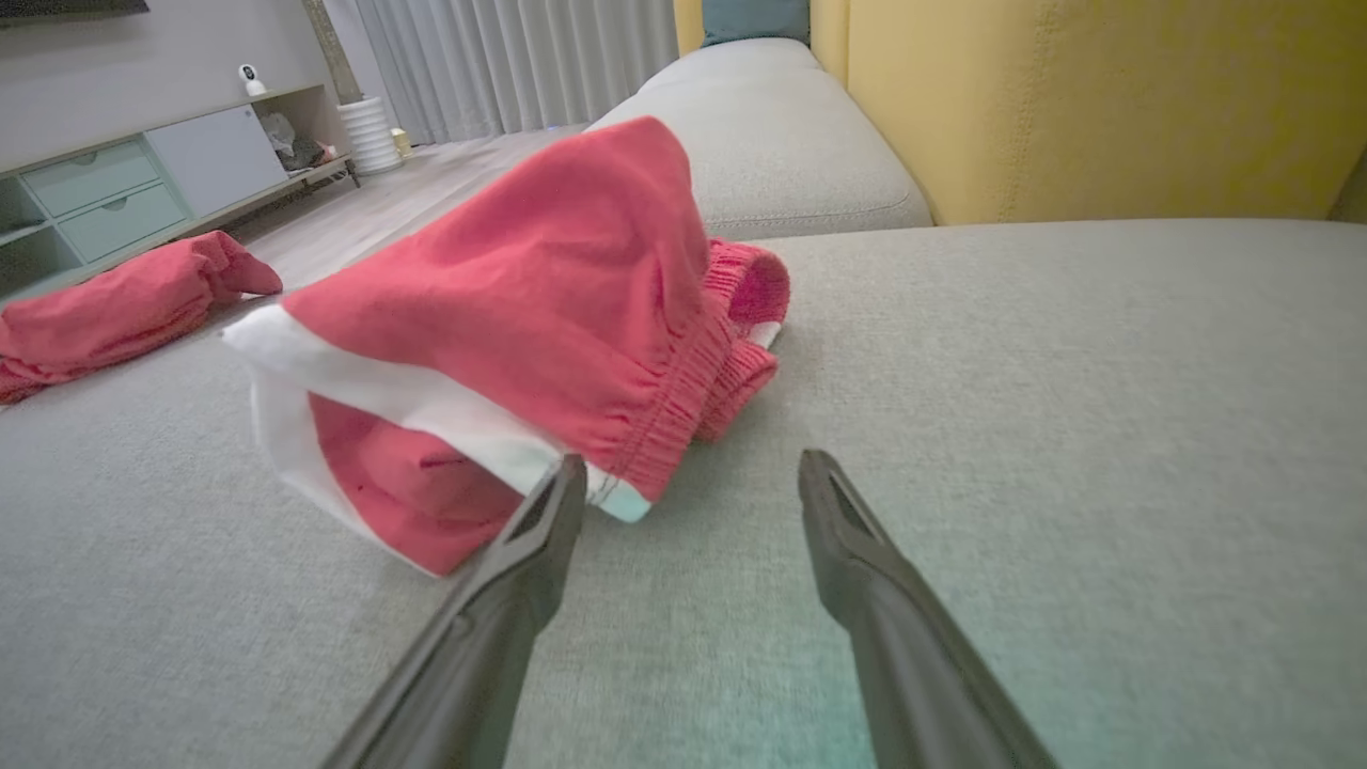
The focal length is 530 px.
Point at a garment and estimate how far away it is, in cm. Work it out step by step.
Location: (534, 287)
Edges: (445, 215), (614, 517)
Size in pixels = sqrt((614 - 445)**2 + (517 - 215)**2) = 346 px
Physical size ~ 9.9 cm
Distance from the camera = focal length * physical size / size in pixels = 530 * 9.9 / 346 = 15.2 cm
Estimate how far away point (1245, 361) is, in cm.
19.9
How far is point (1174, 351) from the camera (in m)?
0.209
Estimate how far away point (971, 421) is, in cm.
19.2
